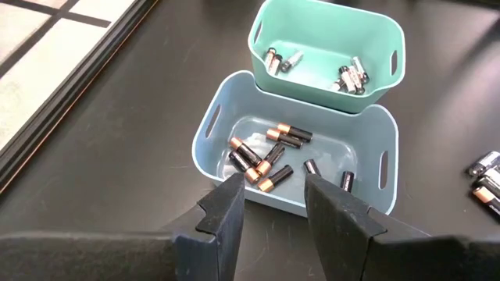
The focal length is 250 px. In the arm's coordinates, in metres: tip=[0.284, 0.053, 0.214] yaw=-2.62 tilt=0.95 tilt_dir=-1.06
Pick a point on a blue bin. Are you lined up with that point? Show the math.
Blue bin: pixel (355, 136)
Where the gripper would land if lowered vertically: (260, 263)
Gap right in the image ~ 0.124 m
Gap up in the image ~ 0.145 m
Image right, in the arm's axes = (cos(yaw), sin(yaw)) = (cos(-2.62), sin(-2.62)) = (-0.867, -0.498)
Image up, in the arm's axes = (-sin(yaw), cos(yaw)) = (0.498, -0.867)
Move = gap right * image right + gap up * image up = 0.124 * (-0.867, -0.498) + 0.145 * (0.498, -0.867) = (-0.035, -0.187) m
Target = tip + move = (0.284, 0.053) + (-0.035, -0.187) = (0.249, -0.134) m
Distance to move = sqrt((-0.035)**2 + (-0.187)**2) = 0.190 m
Lined up (within 0.02 m)? 0.190 >= 0.02, so no
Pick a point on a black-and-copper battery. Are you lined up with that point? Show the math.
Black-and-copper battery: pixel (264, 167)
Where the gripper would land if lowered vertically: (260, 263)
Gap right in the image ~ 0.005 m
Gap up in the image ~ 0.103 m
Image right, in the arm's axes = (cos(yaw), sin(yaw)) = (cos(-2.62), sin(-2.62)) = (-0.867, -0.498)
Image up, in the arm's axes = (-sin(yaw), cos(yaw)) = (0.498, -0.867)
Move = gap right * image right + gap up * image up = 0.005 * (-0.867, -0.498) + 0.103 * (0.498, -0.867) = (0.047, -0.092) m
Target = tip + move = (0.284, 0.053) + (0.047, -0.092) = (0.331, -0.039) m
Distance to move = sqrt(0.047**2 + (-0.092)**2) = 0.103 m
Lined up (within 0.02 m)? 0.103 >= 0.02, so no
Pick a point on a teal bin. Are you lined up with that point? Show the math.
Teal bin: pixel (339, 32)
Where the gripper would land if lowered vertically: (260, 263)
Gap right in the image ~ 0.129 m
Gap up in the image ~ 0.326 m
Image right, in the arm's axes = (cos(yaw), sin(yaw)) = (cos(-2.62), sin(-2.62)) = (-0.867, -0.498)
Image up, in the arm's axes = (-sin(yaw), cos(yaw)) = (0.498, -0.867)
Move = gap right * image right + gap up * image up = 0.129 * (-0.867, -0.498) + 0.326 * (0.498, -0.867) = (0.051, -0.347) m
Target = tip + move = (0.284, 0.053) + (0.051, -0.347) = (0.335, -0.294) m
Distance to move = sqrt(0.051**2 + (-0.347)**2) = 0.351 m
Lined up (within 0.02 m)? 0.351 >= 0.02, so no
